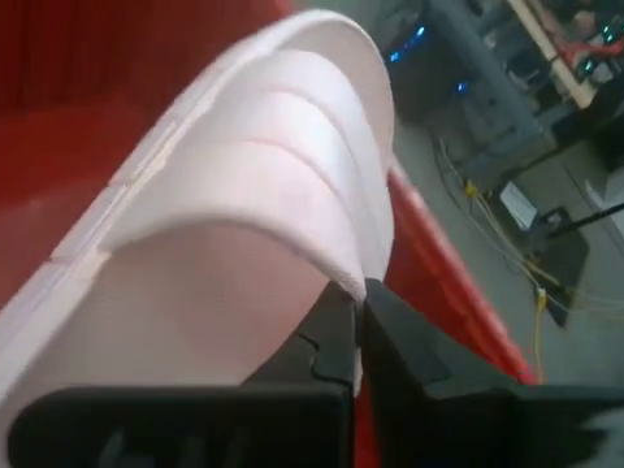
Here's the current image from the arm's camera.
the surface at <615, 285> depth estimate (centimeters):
378
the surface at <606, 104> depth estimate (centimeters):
262
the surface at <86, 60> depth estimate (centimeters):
35
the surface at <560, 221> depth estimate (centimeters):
314
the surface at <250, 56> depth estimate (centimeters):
14
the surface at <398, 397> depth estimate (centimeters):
7
